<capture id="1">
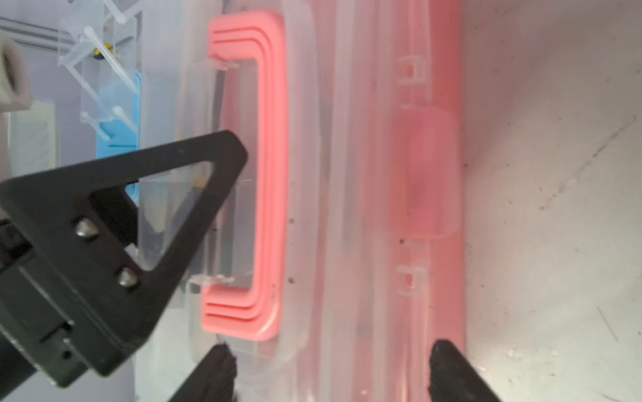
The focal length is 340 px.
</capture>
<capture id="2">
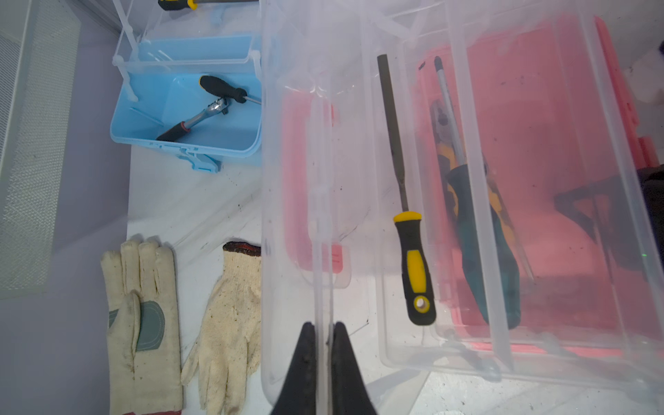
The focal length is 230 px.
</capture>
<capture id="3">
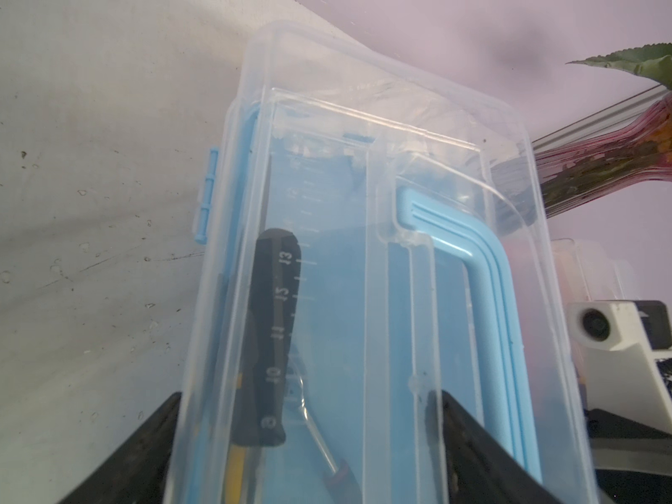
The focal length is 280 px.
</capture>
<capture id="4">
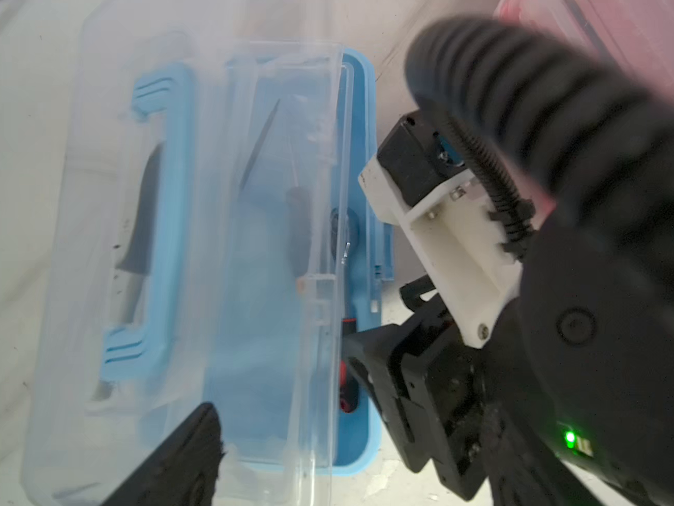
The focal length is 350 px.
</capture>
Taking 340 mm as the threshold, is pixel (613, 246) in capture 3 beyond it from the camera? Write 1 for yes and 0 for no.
1
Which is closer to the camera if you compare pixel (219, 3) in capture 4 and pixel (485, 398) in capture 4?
pixel (485, 398) in capture 4
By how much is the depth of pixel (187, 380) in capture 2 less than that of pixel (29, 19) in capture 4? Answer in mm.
52
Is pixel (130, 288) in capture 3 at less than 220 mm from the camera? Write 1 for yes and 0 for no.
1
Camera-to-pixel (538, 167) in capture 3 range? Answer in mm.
409
